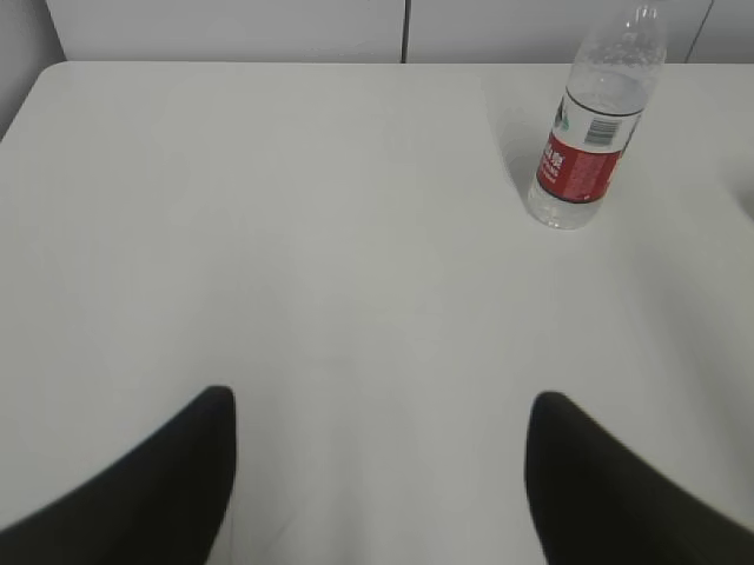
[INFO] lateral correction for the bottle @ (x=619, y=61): Right
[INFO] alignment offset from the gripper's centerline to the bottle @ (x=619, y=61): 17 cm to the right and 6 cm up
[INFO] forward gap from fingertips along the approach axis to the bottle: 34 cm
